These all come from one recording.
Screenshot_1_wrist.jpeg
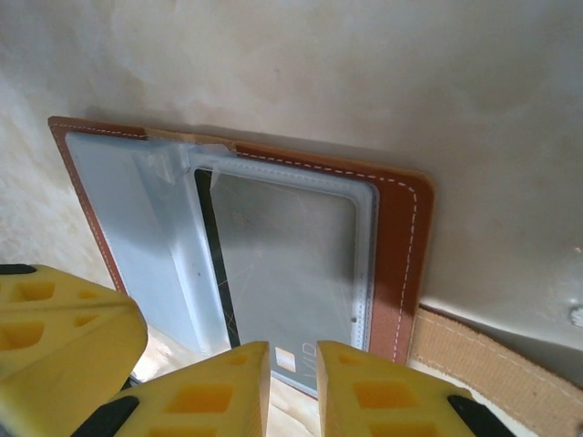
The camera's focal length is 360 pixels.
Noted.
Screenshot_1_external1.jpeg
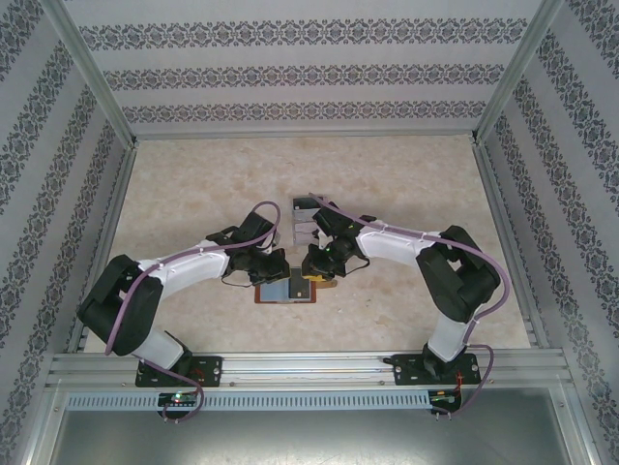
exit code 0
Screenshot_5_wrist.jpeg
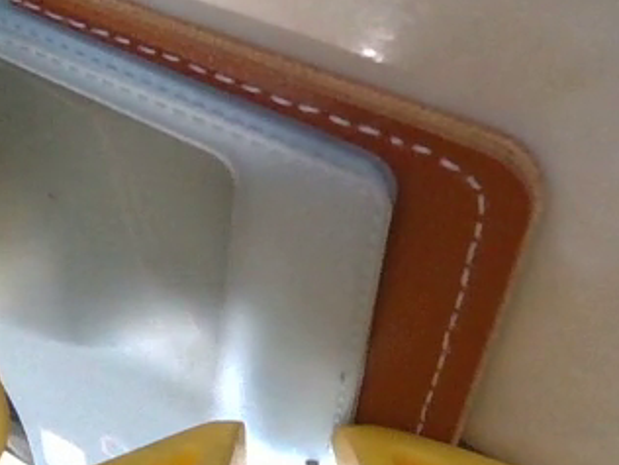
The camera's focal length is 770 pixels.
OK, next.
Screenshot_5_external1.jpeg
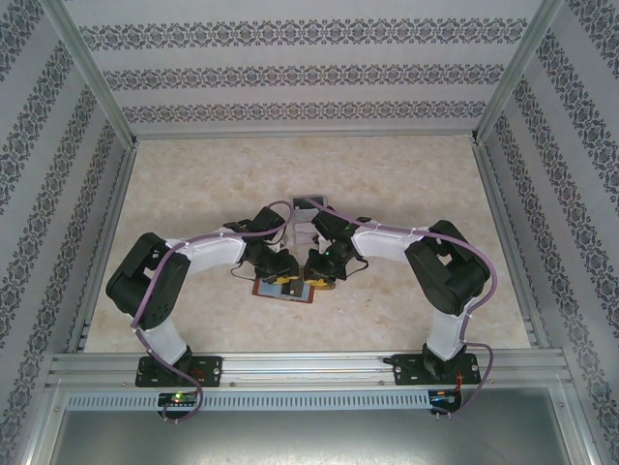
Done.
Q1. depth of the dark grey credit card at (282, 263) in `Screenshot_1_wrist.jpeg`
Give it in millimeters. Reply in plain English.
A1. Depth: 108 mm.

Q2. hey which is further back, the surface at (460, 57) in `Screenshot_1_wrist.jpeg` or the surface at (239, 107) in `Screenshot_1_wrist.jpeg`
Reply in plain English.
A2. The surface at (239, 107) in `Screenshot_1_wrist.jpeg` is deeper.

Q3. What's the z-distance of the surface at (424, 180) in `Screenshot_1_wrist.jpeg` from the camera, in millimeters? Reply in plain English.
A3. Approximately 81 mm.

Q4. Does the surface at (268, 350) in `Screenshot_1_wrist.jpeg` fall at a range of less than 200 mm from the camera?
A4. yes

